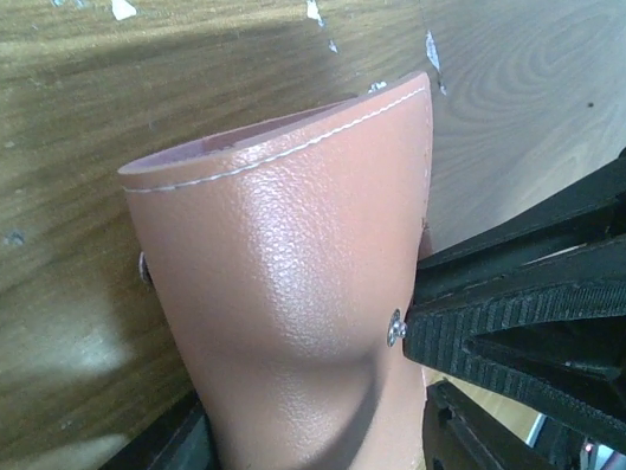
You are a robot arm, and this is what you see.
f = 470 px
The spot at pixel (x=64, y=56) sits 7.4 centimeters from the camera.
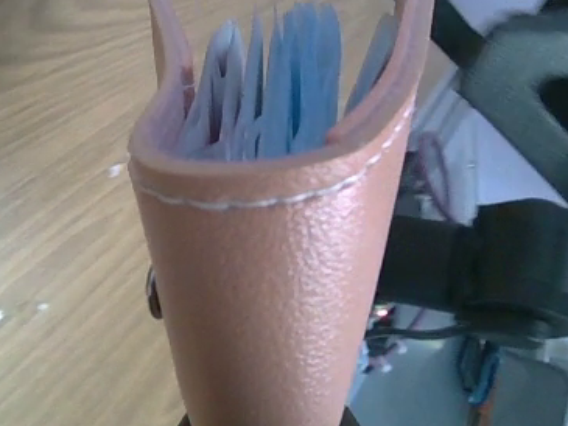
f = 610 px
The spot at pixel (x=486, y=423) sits 90.2 centimeters from the camera.
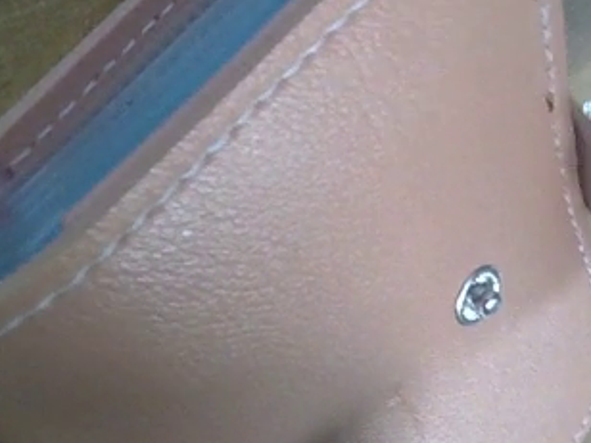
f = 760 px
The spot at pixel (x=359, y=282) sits 8.4 centimeters from the camera.
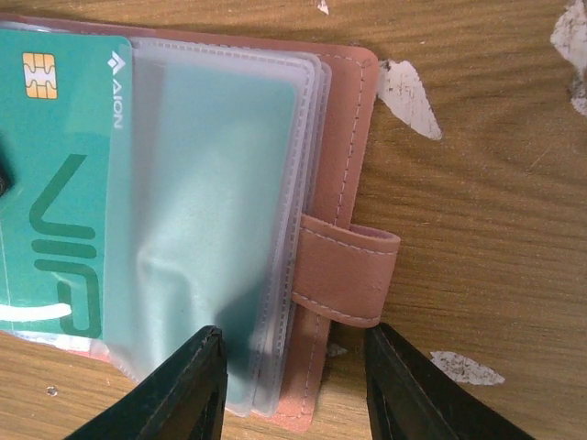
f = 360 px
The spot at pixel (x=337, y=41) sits 8.4 centimeters from the camera.
